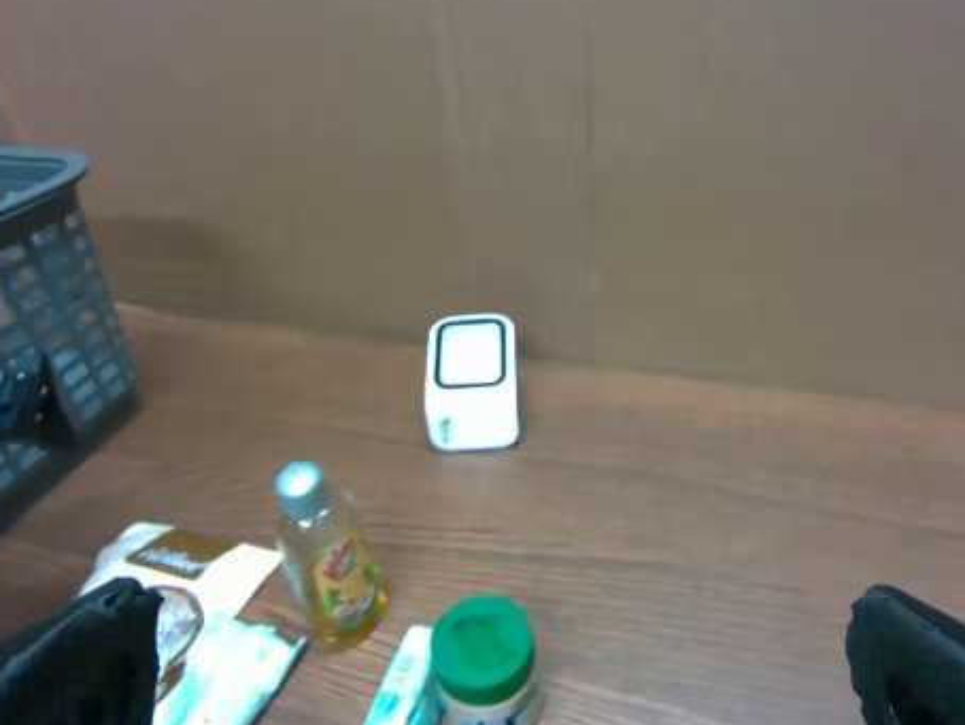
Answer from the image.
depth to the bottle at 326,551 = 18.7in
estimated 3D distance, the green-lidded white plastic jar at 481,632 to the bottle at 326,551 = 4.8in
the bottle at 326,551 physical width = 2.2in
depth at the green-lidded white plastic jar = 17.4in
